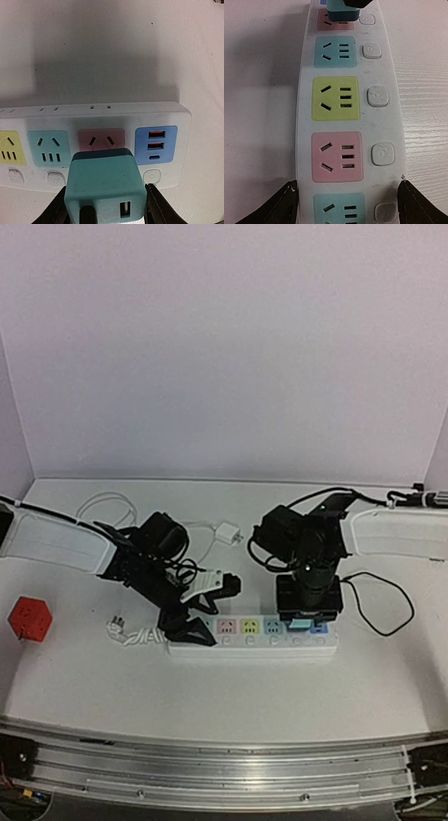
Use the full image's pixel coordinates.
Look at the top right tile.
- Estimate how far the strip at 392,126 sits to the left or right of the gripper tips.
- For the fingers to line up with the strip at 392,126, the hand should shift 3.1 centimetres right.
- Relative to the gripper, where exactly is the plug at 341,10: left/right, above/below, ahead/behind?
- Seen from the gripper's frame, the fingertips reach the plug at 341,10 by moving 0.6 centimetres left, 11.3 centimetres up and 7.8 centimetres forward.
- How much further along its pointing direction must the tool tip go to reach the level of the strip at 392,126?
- To be level with the strip at 392,126, the gripper must still advance 3.1 centimetres.
